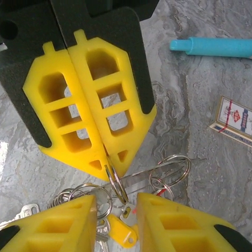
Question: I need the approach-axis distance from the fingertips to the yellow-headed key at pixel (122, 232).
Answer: around 3.7 inches

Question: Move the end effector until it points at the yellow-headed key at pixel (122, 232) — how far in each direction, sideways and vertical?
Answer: 0.3 inches to the right, 5.6 inches down

